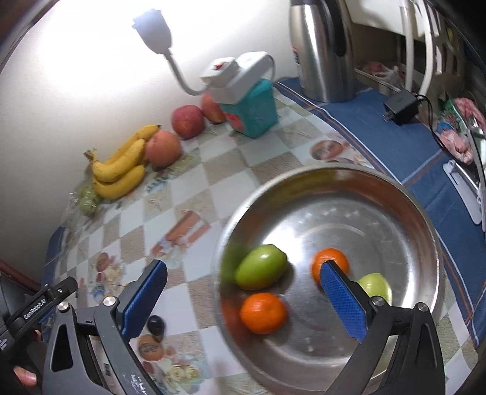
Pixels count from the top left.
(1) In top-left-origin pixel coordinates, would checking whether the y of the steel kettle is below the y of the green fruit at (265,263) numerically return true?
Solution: yes
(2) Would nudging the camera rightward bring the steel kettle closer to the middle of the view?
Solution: yes
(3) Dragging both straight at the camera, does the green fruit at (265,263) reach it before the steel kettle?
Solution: yes
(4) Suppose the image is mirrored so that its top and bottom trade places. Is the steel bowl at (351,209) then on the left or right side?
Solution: right
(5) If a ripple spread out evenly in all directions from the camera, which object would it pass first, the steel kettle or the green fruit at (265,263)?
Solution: the green fruit
